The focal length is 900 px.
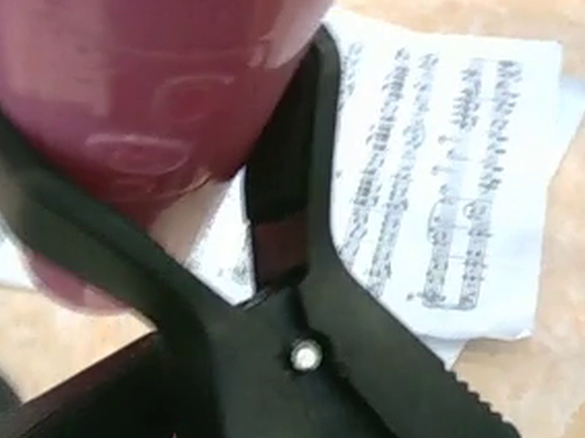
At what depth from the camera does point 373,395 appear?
0.131 metres

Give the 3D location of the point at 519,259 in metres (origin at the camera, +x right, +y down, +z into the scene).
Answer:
(0.102, 0.018, 0.388)

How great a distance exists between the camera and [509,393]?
0.345 metres

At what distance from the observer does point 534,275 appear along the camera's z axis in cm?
38.1

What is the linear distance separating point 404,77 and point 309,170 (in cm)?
35.3

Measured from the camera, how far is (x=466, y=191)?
419 millimetres

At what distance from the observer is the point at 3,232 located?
42.2cm

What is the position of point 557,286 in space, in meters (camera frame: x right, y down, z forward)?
(0.116, 0.029, 0.380)

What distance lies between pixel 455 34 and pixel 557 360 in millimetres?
223

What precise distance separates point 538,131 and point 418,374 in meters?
0.335

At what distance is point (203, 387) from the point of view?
0.421 feet

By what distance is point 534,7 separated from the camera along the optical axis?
0.517 m

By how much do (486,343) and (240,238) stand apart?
0.390 feet

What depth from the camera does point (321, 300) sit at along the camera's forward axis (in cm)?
13.5

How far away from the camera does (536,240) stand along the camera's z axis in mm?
395

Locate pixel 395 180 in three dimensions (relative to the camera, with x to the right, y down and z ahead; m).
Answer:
(0.051, -0.018, 0.427)

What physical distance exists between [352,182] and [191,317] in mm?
307

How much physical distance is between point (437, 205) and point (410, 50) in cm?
11.8
